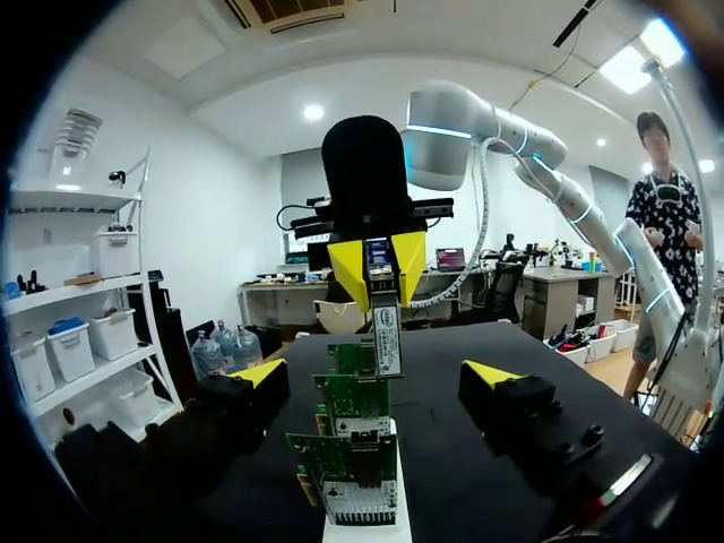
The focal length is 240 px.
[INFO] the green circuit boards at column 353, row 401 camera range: 18.7cm
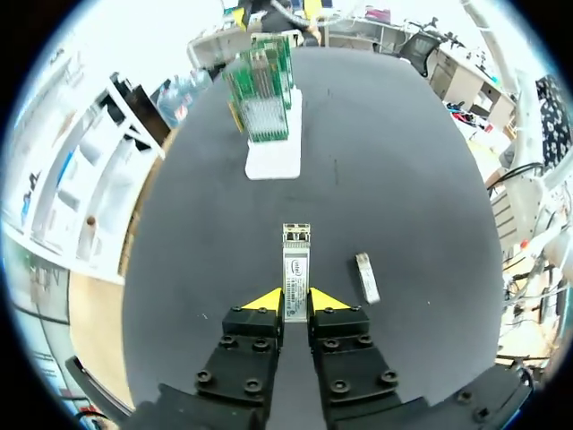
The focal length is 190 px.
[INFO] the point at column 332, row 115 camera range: 31.4cm
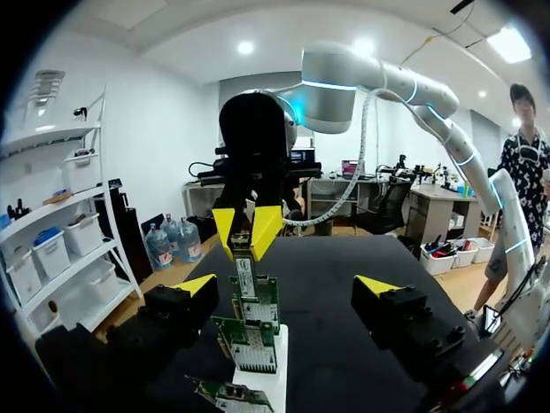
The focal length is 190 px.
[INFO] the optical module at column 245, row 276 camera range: 13.0cm
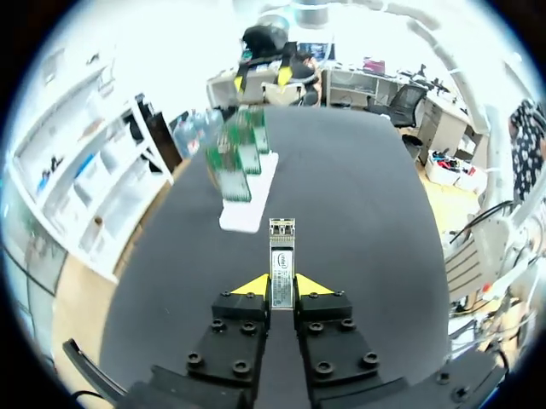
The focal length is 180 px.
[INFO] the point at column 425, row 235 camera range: 27.8cm
